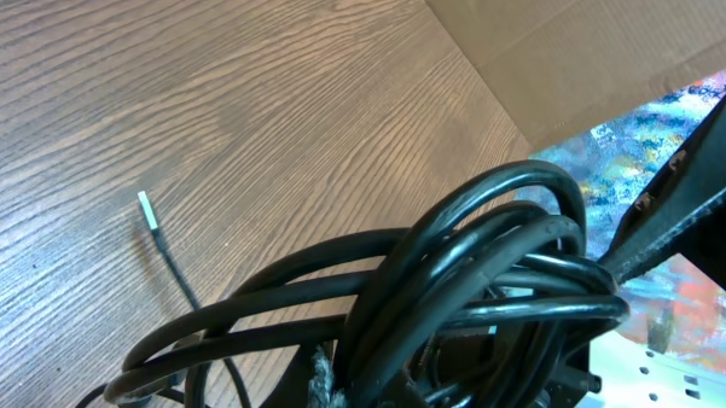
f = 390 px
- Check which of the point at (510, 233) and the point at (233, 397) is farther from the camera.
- the point at (233, 397)
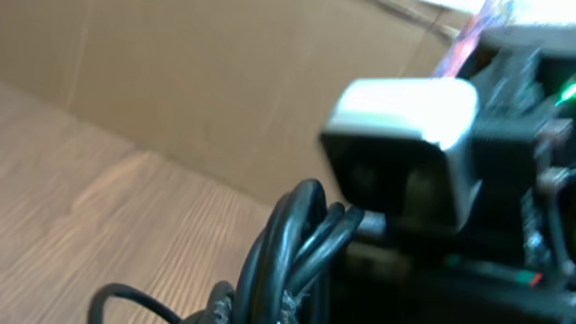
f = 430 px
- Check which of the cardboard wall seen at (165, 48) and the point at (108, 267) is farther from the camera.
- the cardboard wall seen at (165, 48)
